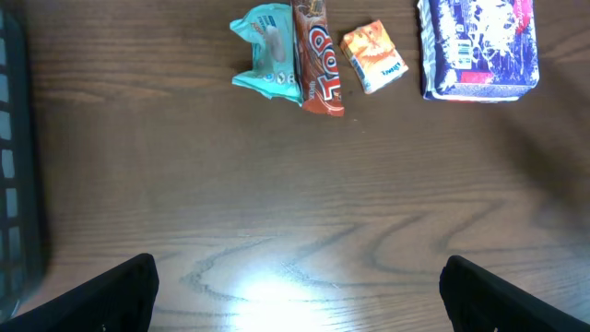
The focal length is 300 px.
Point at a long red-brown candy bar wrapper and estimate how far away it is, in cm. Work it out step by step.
Pixel: (318, 69)
Endpoints: (297, 60), (335, 55)
Size in the image = sqrt((335 - 297)**2 + (60 - 55)**2) = 38 px
Real size ~ 4.4 cm
Distance from the camera = focal length * real size / size in the image = 300 * 4.4 / 38 = 34.7 cm
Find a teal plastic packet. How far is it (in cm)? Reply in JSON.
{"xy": [265, 28], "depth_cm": 32.5}
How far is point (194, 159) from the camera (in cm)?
34.8
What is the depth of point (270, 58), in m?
0.323
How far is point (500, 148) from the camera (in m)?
0.392
